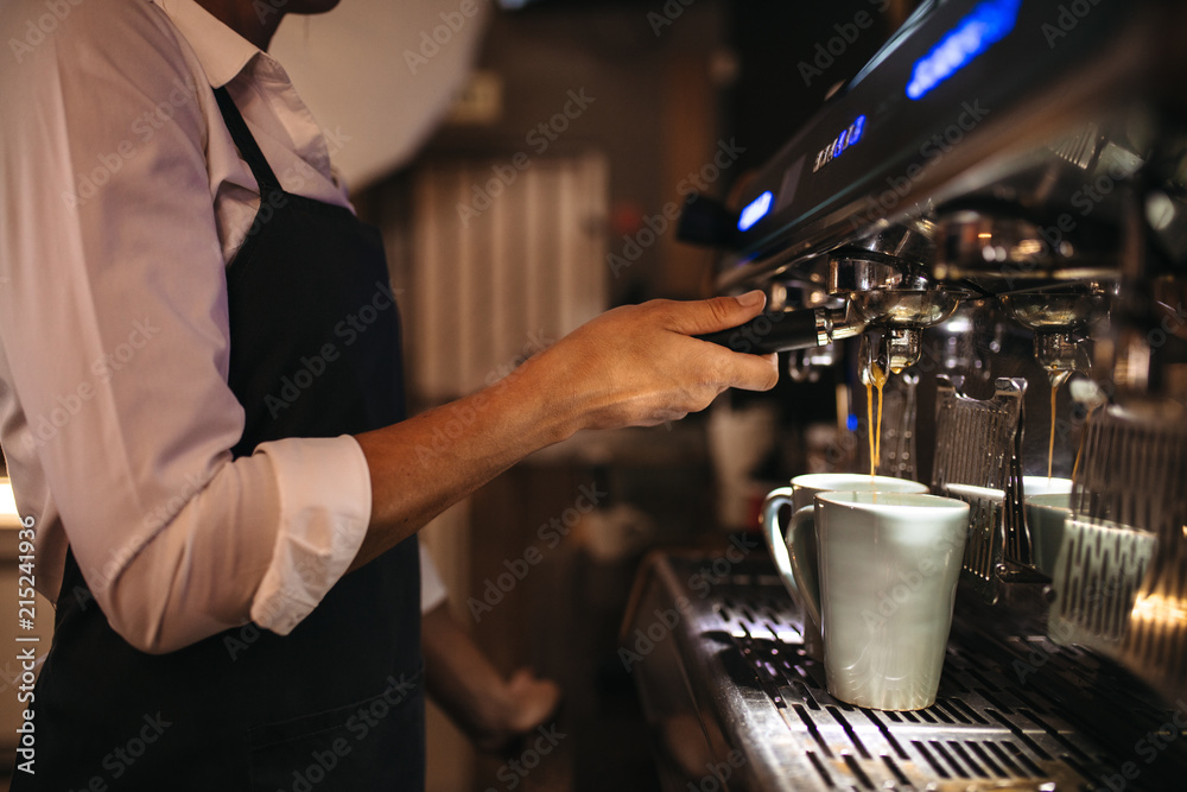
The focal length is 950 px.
| farther-by the cup handle located at x=805, y=558 vs point x=359, y=508 | 72 millimetres |
| depth of the portafilter handle located at x=787, y=330 | 528 millimetres |
| the white ceramic cup located at x=882, y=591 observed depth | 472 millimetres |
